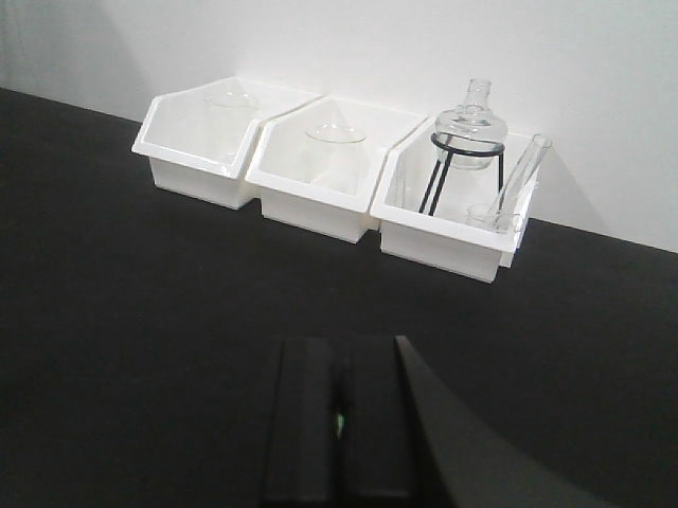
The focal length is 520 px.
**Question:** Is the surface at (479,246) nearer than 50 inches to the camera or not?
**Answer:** Yes.

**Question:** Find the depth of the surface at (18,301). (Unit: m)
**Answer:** About 0.466 meters.

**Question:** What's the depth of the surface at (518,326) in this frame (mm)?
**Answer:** About 500 millimeters.

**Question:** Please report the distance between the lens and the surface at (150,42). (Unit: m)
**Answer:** About 0.861 meters.

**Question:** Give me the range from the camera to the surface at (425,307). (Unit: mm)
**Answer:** About 513 millimeters.

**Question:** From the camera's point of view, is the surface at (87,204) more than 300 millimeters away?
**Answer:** Yes.

